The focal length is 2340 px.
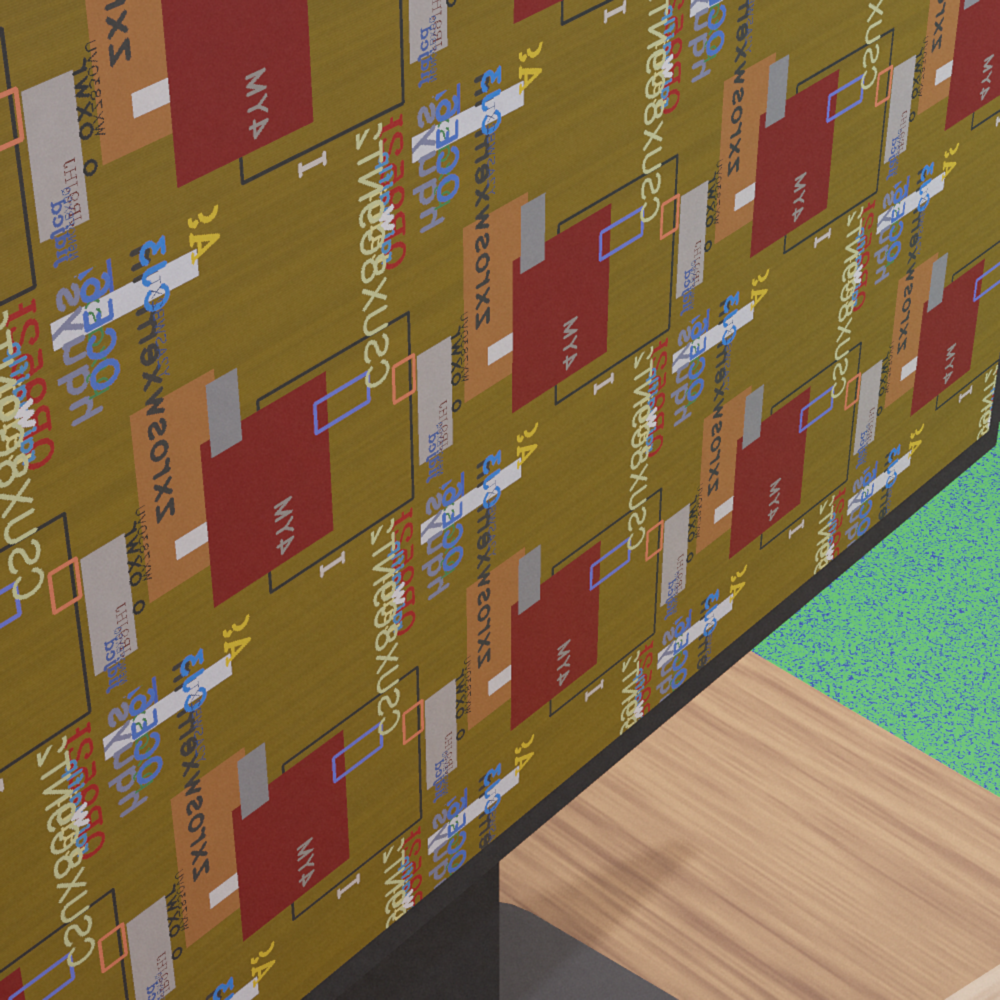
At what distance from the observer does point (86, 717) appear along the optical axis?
0.497 meters

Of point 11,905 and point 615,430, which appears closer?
point 11,905

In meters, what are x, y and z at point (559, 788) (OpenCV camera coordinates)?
(0.017, 0.084, 0.678)

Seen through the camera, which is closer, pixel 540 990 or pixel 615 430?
pixel 615 430

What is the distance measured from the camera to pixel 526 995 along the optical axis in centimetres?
79.9

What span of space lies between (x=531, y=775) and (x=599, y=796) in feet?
0.786

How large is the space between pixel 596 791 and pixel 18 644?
455 mm

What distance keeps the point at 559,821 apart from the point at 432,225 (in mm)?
403

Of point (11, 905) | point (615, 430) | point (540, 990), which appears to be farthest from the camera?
point (540, 990)

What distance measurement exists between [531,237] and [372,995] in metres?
0.229

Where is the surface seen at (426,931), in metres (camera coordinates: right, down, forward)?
(-0.021, 0.123, 0.668)

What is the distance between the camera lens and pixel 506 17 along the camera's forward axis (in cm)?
52.1

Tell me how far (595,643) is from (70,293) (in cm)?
25.4

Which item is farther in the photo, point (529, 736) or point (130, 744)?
point (529, 736)

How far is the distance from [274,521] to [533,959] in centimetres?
33.4

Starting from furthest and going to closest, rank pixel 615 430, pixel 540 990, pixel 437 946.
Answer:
1. pixel 540 990
2. pixel 437 946
3. pixel 615 430

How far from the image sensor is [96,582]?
0.483 metres

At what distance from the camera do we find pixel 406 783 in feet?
1.999

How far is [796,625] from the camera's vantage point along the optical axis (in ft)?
6.702

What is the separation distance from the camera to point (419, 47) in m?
0.501

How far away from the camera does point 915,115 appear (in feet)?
2.279

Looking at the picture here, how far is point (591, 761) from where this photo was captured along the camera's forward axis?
687 millimetres

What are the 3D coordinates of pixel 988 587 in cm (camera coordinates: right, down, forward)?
(43.6, 7.8, 208.8)
